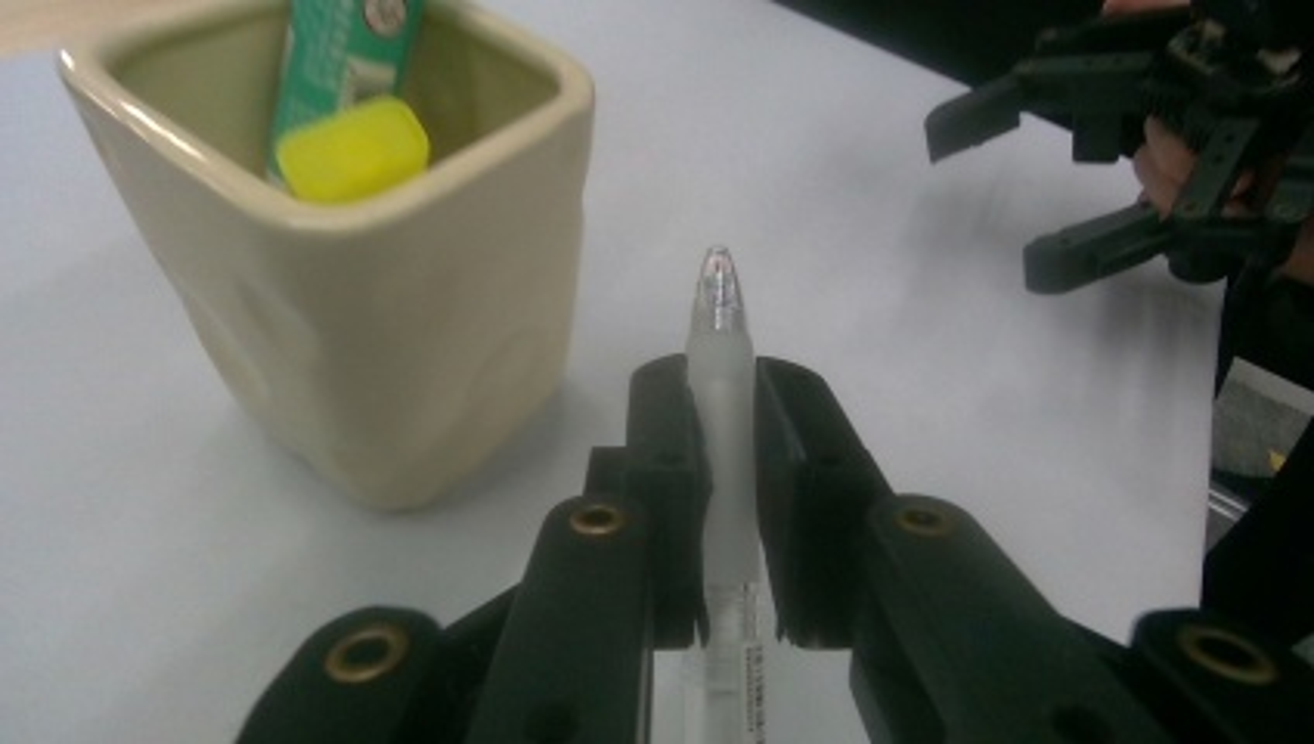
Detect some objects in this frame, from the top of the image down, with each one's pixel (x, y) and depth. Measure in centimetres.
green tube: [339, 54], 14.5 cm
yellow marker: [379, 144], 11.3 cm
beige ceramic cup: [398, 339], 13.2 cm

